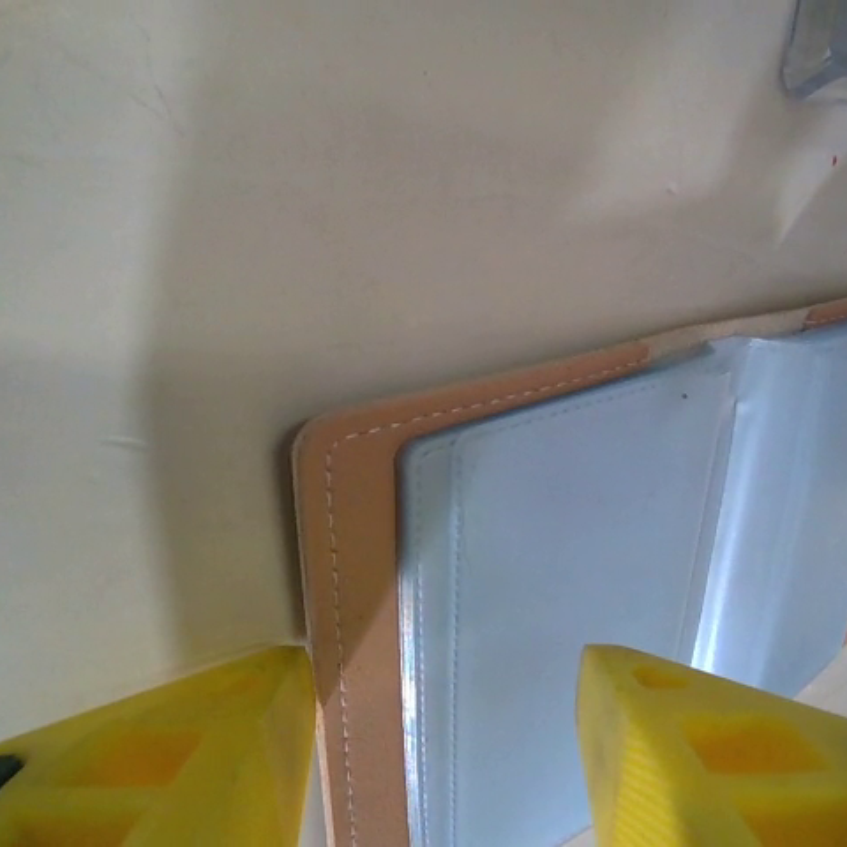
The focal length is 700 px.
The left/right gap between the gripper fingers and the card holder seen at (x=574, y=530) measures 2.0 centimeters right.
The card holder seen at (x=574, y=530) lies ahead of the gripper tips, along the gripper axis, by 2.0 centimeters.
